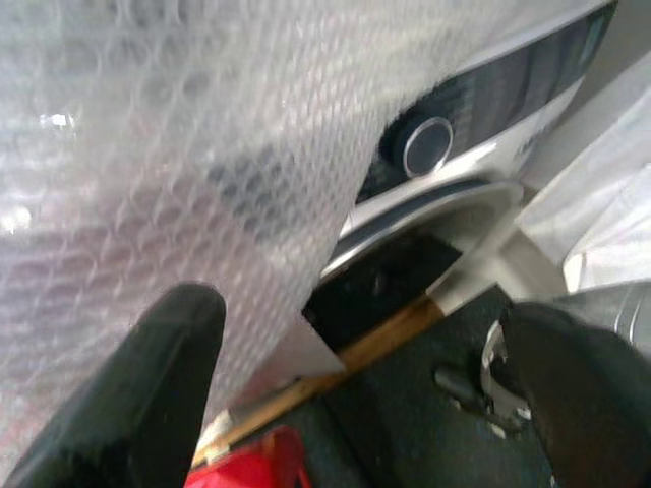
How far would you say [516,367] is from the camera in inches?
3.83

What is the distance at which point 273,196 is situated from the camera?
0.156m

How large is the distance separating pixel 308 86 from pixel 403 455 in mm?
769

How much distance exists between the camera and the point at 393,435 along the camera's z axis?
30.16 inches

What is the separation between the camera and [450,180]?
1.388 ft

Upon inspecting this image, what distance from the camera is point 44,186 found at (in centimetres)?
9.5

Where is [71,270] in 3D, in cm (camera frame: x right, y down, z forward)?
(-6.6, 0.7, 10.6)

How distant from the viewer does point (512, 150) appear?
0.491 metres

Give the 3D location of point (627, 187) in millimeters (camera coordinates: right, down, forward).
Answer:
(386, -75, 525)

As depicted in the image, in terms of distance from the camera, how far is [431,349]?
2.712 feet

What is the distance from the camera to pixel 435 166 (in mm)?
356

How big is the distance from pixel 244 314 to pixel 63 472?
11.8cm

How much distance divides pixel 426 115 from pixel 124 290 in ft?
0.855

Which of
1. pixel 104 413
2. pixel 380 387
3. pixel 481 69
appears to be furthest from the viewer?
pixel 380 387

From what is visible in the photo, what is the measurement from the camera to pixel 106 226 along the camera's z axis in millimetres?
105

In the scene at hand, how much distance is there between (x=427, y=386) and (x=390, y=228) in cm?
53.0

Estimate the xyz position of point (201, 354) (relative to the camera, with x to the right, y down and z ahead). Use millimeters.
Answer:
(-25, 22, 82)

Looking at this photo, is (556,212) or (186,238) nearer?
(186,238)

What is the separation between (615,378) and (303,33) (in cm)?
12.5

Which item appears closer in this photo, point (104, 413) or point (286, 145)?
point (104, 413)

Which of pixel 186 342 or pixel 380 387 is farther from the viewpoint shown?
pixel 380 387

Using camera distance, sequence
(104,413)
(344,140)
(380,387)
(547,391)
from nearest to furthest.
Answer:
(104,413)
(547,391)
(344,140)
(380,387)

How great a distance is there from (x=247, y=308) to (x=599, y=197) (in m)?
0.565
